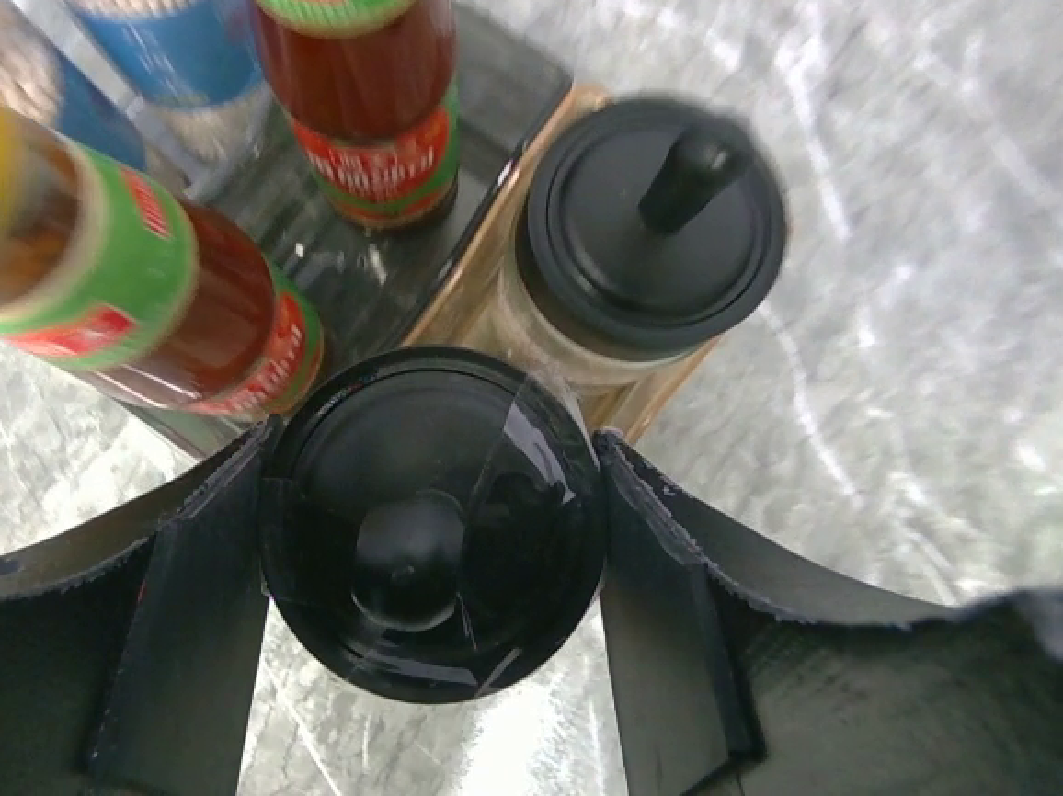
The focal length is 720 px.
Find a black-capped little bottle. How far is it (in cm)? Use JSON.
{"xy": [429, 557], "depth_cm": 10.8}
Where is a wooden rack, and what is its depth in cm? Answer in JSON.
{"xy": [484, 282], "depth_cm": 25.8}
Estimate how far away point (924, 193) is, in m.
0.287
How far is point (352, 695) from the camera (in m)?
0.257
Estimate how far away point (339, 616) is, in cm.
11.8
